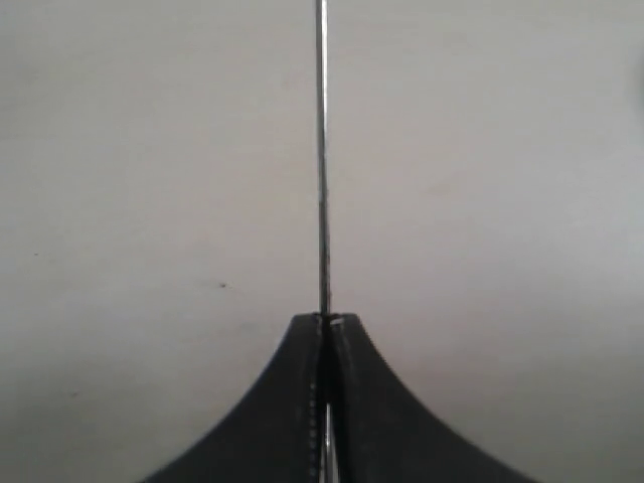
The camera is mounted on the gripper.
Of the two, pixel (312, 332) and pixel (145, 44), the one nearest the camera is pixel (312, 332).
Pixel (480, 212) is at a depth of 191 mm.
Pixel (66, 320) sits 171 mm from the camera.
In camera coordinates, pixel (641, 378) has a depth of 182 mm.
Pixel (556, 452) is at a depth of 174 mm.
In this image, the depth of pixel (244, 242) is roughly 181 mm.
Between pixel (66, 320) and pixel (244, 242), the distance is 65 mm.
